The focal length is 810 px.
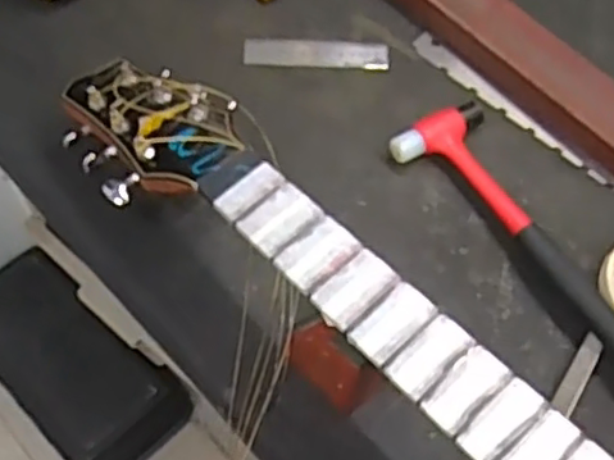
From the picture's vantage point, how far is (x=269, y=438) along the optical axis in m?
0.531

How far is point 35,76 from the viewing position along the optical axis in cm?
64.4

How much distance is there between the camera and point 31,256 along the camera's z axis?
48.55 inches

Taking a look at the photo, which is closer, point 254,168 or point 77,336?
point 254,168

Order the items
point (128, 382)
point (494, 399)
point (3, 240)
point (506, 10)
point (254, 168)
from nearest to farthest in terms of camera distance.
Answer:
point (494, 399), point (254, 168), point (506, 10), point (128, 382), point (3, 240)

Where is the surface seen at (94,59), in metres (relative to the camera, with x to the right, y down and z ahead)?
(-0.174, -0.140, 0.669)

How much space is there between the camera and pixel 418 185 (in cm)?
62.5

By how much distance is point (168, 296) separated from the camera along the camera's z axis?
24.04 inches

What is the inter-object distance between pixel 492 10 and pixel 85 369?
792 mm

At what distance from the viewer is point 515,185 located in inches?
24.52

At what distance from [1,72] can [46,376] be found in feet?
2.125

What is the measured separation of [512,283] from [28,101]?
1.300 ft

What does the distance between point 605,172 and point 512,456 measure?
0.972ft

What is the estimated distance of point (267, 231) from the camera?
48.6 cm

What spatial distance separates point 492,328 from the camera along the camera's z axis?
567 mm

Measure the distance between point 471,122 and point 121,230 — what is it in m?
0.283

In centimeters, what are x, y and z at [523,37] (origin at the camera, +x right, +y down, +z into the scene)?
(17.1, -15.2, 64.3)

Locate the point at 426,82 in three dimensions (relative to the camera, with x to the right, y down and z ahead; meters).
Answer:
(0.098, -0.122, 0.671)

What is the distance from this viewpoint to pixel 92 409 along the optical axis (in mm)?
1152

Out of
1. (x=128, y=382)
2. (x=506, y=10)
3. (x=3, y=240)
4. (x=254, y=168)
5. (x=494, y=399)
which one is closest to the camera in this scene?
(x=494, y=399)

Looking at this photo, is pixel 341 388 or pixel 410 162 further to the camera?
pixel 410 162

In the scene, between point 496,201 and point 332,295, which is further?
point 496,201

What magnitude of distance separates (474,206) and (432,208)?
0.032m
